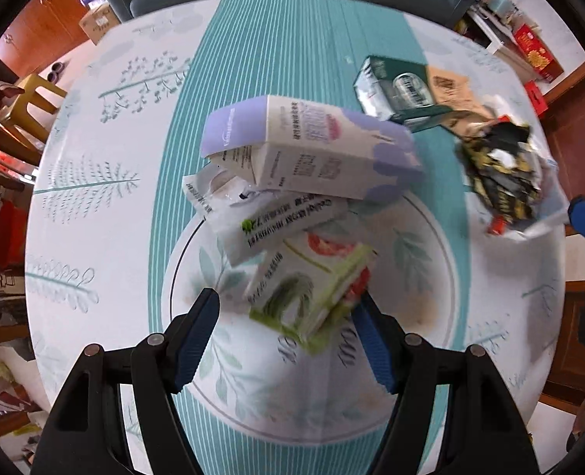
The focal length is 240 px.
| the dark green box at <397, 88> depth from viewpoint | 12.6 cm |
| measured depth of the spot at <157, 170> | 14.5 cm |
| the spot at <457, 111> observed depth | 12.9 cm |
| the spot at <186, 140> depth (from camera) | 14.8 cm |
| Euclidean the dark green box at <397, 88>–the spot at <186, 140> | 15.1 cm |
